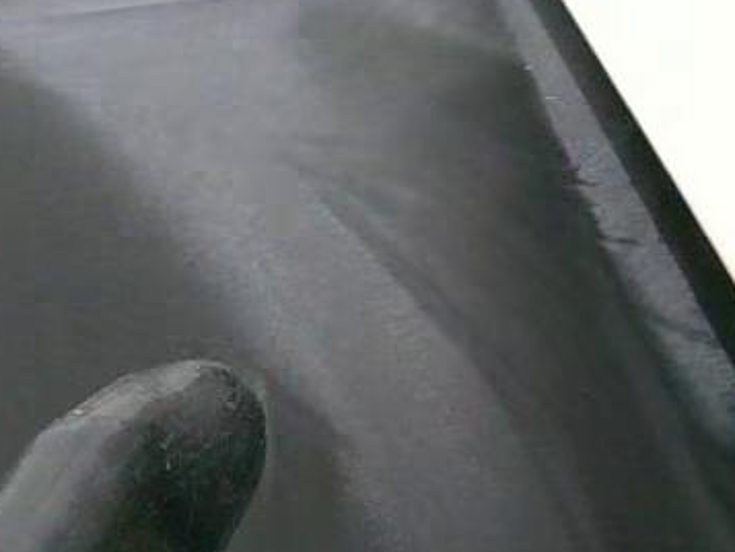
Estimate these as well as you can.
**Question:** Is the point at (647, 458) nearer the camera than the point at (458, 377), or is it the reverse?
**Answer:** point at (647, 458)

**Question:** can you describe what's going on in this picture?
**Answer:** it's a blurry close-up of dark grey or black material with soft folds and a stitched-looking or puckered edge running down the right. a dark, rounded fingertip pokes in at the lower left, probably part of the gripper. the top right corner is bright and almost white.

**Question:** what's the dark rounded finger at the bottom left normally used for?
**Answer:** gripping things

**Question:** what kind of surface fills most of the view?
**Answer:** it's a dark, creased surface that looks like fabric.

**Question:** So how far away from us is the black sheet at (289, 254) in this picture, in mm?
**Answer:** 221

**Question:** How far from the black sheet at (289, 254) is the point at (377, 192), in mm?
**Answer:** 31

